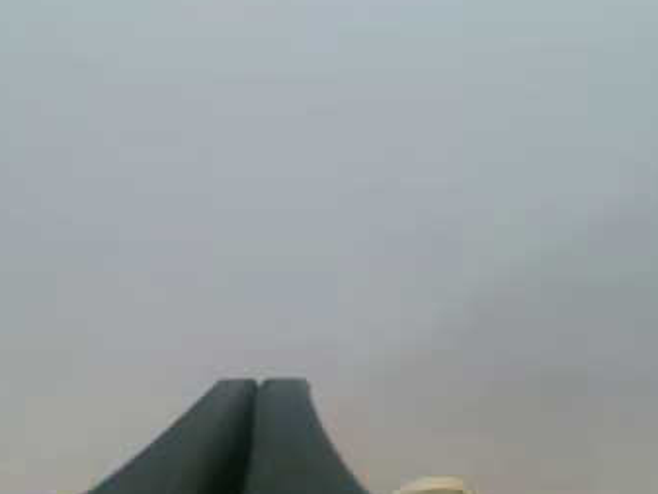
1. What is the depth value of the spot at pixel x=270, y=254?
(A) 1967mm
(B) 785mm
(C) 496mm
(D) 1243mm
C
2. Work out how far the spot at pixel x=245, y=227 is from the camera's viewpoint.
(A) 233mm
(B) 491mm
B
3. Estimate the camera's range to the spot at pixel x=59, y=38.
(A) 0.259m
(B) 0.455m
B
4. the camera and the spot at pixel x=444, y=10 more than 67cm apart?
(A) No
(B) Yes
A
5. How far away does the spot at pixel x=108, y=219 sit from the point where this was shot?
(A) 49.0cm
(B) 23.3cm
A
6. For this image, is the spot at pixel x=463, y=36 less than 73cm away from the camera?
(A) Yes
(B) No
A
